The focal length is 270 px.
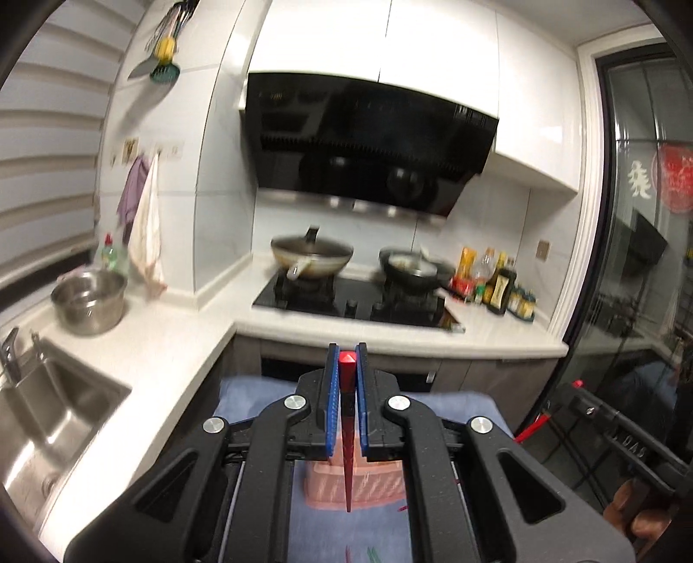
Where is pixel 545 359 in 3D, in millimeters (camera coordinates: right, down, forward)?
(835, 328, 860)

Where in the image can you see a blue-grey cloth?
(312, 529)

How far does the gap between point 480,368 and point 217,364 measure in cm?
87.4

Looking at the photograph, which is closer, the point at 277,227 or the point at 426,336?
the point at 426,336

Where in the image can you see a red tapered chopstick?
(348,433)

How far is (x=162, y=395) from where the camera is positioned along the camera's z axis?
0.40 m

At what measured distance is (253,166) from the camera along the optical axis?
3.447ft

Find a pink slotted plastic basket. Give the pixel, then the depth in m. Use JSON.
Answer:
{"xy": [373, 483], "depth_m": 0.296}

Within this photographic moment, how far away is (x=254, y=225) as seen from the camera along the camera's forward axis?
4.063 ft

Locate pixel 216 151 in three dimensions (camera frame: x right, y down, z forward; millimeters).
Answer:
(-408, -406, 689)

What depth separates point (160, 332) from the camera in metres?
0.59

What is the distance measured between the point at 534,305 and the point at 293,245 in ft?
3.73

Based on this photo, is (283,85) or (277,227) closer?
(283,85)

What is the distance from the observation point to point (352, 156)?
97.6 centimetres

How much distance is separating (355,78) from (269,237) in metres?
0.84

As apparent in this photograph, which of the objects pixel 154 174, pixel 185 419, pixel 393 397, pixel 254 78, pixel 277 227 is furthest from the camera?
pixel 277 227

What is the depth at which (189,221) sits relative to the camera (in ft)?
2.15

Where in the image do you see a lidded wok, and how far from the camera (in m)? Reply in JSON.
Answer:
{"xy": [312, 256], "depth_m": 0.913}

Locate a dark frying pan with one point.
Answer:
(416, 269)

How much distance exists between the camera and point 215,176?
2.383 feet

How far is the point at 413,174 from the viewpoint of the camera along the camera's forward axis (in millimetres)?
1022

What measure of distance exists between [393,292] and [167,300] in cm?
84.5
